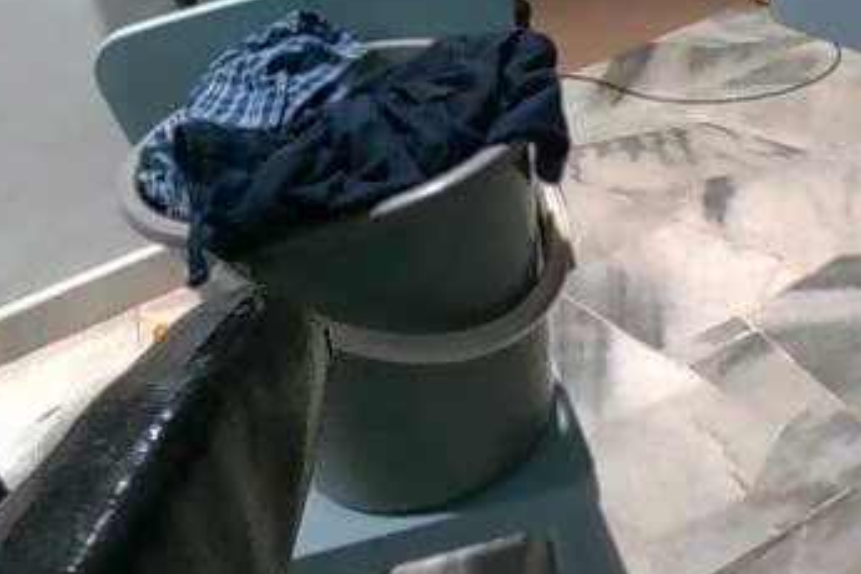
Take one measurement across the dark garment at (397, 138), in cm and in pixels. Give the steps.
True size ≈ 26.6 cm
Edge pixels: (190, 198), (557, 93)
Apparent size = √((557 - 190)² + (198 - 93)²) = 382 px
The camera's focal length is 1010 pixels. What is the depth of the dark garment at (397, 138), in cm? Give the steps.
Distance from the camera = focal length × true size / apparent size = 1010 × 26.6 / 382 = 70.3 cm
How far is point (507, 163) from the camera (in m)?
0.697
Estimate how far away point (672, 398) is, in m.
1.352
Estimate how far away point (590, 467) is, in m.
0.863
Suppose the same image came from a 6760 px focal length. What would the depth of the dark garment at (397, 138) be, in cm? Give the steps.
Distance from the camera = focal length × true size / apparent size = 6760 × 26.6 / 382 = 470.7 cm
